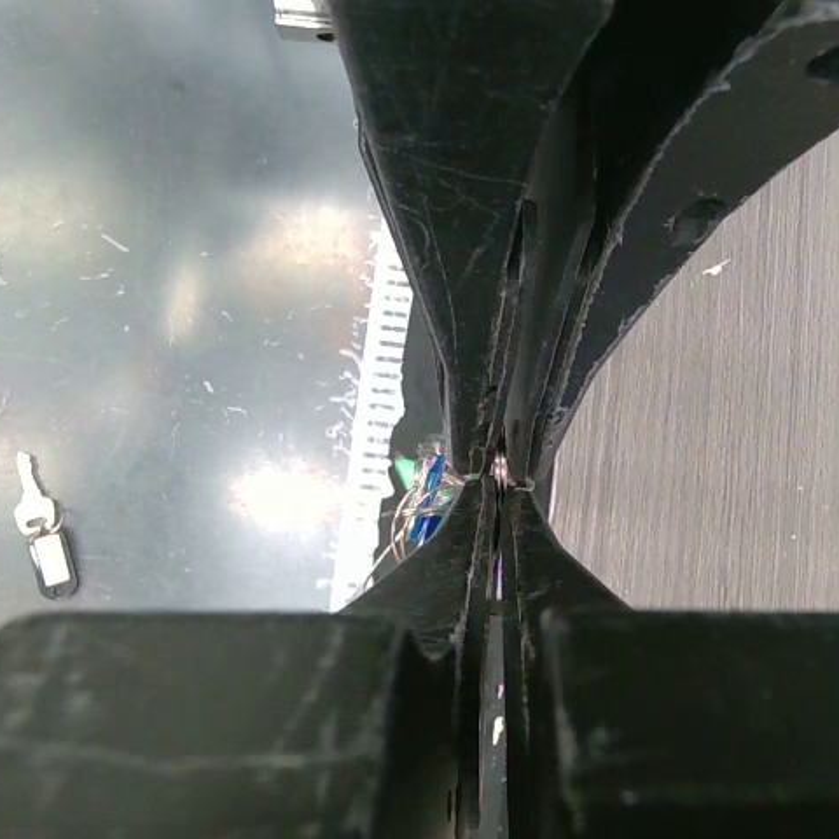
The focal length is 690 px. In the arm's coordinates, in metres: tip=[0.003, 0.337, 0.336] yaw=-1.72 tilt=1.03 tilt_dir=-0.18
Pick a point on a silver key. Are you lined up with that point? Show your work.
Silver key: at (35, 514)
Spot straight below the gripper: (478, 516)
Gap right in the picture ≈ -0.290 m
Gap up in the picture ≈ -0.003 m
Picture right, in the arm's axes = (cos(yaw), sin(yaw)) = (cos(-1.72), sin(-1.72)) = (-0.149, -0.989)
Picture up, in the arm's axes = (-sin(yaw), cos(yaw)) = (0.989, -0.149)
Move = gap right * picture right + gap up * picture up = -0.290 * (-0.149, -0.989) + (-0.003) * (0.989, -0.149) = (0.040, 0.287) m
Target = tip + move = (0.003, 0.337) + (0.040, 0.287) = (0.043, 0.624) m
Distance to move = sqrt(0.040^2 + 0.287^2) = 0.290 m
Lined up (within 0.02 m)? 0.290 >= 0.02, so no
